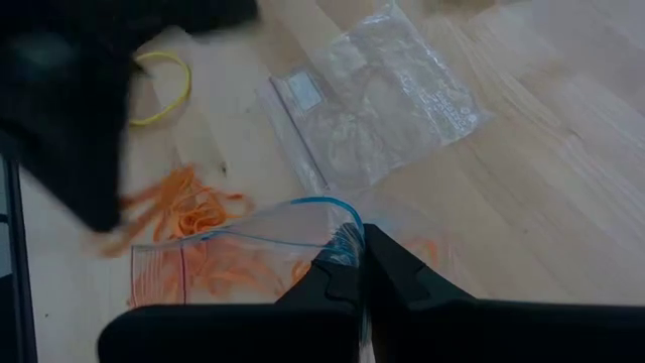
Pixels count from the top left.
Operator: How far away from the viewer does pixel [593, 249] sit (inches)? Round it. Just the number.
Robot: 9
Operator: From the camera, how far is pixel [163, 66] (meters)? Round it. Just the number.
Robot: 0.40
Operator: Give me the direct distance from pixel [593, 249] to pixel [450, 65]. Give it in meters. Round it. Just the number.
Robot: 0.19
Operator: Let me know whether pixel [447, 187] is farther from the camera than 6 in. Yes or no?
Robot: Yes
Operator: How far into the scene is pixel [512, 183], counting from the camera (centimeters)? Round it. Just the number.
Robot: 25
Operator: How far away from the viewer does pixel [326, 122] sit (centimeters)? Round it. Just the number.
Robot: 31
